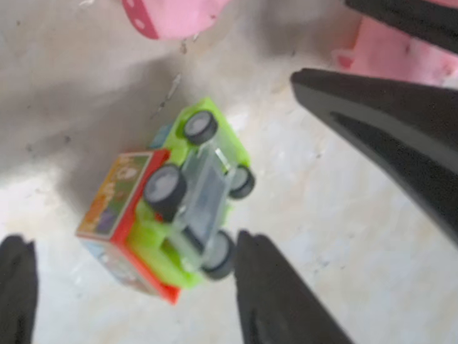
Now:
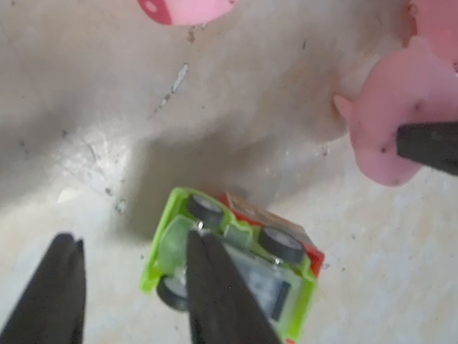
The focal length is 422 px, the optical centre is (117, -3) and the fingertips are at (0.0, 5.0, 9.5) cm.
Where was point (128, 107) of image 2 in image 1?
[125, 113]
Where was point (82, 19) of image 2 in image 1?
[81, 35]
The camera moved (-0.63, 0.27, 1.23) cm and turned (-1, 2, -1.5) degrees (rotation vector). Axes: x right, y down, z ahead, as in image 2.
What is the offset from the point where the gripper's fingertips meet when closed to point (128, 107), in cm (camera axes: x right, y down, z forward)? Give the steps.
In image 1: (125, 113)
Lens distortion: small
With the camera's turn undone = (125, 113) rotated by (1, -2, 1.5) degrees = (107, 105)
Parallax in x = 107 - 128 = -21 px
Pixels from centre = 107 - 117 = -10 px
Depth = (focal length * move right - pixels from centre * move ahead) / parallax = (422 * (-0.63) - (-10) * 1.23) / (-21) = (-265.86 - (-12.3)) / (-21) = -253.56 / (-21) = 12.1 cm
Right of the camera ≈ 0.3 cm
Down from the camera ≈ 2.9 cm
Offset = (right, down, depth) - fingertips = (0.3, 2.9, 12.1) - (0.0, 5.0, 9.5) = (0.3, -2.1, 2.6) cm
Between the fingers? no
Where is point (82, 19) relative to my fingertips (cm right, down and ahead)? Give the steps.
In image 1: (81, 35)
Lens distortion: small
With the camera's turn undone = (81, 35) rotated by (1, -2, 1.5) degrees = (65, 27)
Parallax in x = 65 - 82 = -17 px
Pixels from centre = 65 - 117 = -52 px
Depth = (focal length * move right - pixels from centre * move ahead) / parallax = (422 * (-0.63) - (-52) * 1.23) / (-17) = (-265.86 - (-63.96)) / (-17) = -201.9 / (-17) = 11.9 cm
Right of the camera = (x - centre x) * depth / focal length = (82 - 117) * 11.9 / 422 = -1.0 cm
Down from the camera = (y - centre y) * depth / focal length = (19 - (-3)) * 11.9 / 422 = 0.6 cm
Offset = (right, down, depth) - fingertips = (-1.0, 0.6, 11.9) - (0.0, 5.0, 9.5) = (-1.0, -4.4, 2.4) cm
Between the fingers? no
